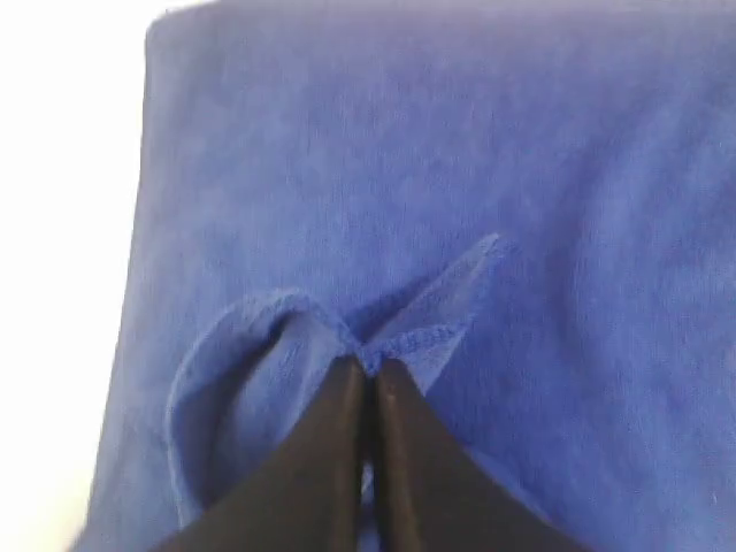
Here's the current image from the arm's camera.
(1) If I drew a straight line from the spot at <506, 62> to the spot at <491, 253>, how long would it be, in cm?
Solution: 7 centimetres.
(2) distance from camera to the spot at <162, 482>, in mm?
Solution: 233 millimetres.
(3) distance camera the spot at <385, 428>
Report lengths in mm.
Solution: 89 millimetres.
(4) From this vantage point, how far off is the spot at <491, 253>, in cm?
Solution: 20 centimetres.
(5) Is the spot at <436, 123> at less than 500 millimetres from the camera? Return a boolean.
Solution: True
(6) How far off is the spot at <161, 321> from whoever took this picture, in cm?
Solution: 25 centimetres.
